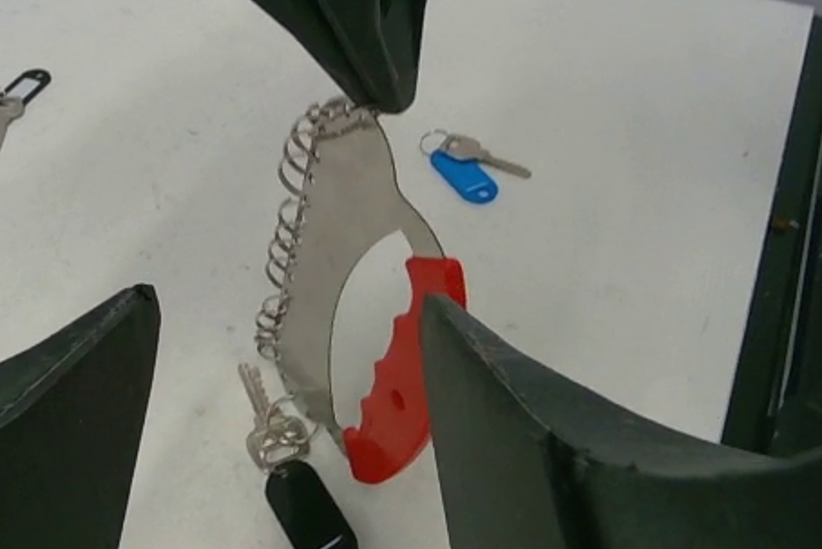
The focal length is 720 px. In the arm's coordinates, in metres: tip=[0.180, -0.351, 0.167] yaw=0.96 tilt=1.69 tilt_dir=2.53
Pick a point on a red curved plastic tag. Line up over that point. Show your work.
Red curved plastic tag: pixel (393, 432)
Spot straight below the gripper: (283, 305)
Offset right in the image: about 0.031 m
Offset up in the image: about 0.028 m, after correcting for the viewing angle (in raw pixels, the point is below the landing spot)
Image right, in the arm's axes = (cos(yaw), sin(yaw)) = (cos(0.96), sin(0.96)) = (0.574, 0.819)
Image up, in the arm's axes = (-sin(yaw), cos(yaw)) = (-0.819, 0.574)
Move = offset right * image right + offset up * image up = 0.031 * (0.574, 0.819) + 0.028 * (-0.819, 0.574) = (-0.005, 0.041) m
New position = tip + move = (0.180, -0.351) + (-0.005, 0.041) = (0.175, -0.310) m
Distance to move = sqrt((-0.005)^2 + 0.041^2) = 0.041 m
Already lined up (within 0.02 m)? 0.041 >= 0.02, so no
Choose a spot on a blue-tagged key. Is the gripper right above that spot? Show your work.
Blue-tagged key: pixel (466, 178)
Spot straight below the gripper: (283, 305)
Offset right in the image: about 0.086 m
Offset up in the image: about 0.210 m
Image right, in the arm's axes = (cos(yaw), sin(yaw)) = (cos(0.96), sin(0.96)) = (0.574, 0.819)
Image up, in the arm's axes = (-sin(yaw), cos(yaw)) = (-0.819, 0.574)
Move = offset right * image right + offset up * image up = 0.086 * (0.574, 0.819) + 0.210 * (-0.819, 0.574) = (-0.123, 0.191) m
New position = tip + move = (0.180, -0.351) + (-0.123, 0.191) = (0.057, -0.160) m
Distance to move = sqrt((-0.123)^2 + 0.191^2) = 0.227 m
Lined up (within 0.02 m)? 0.227 >= 0.02, so no
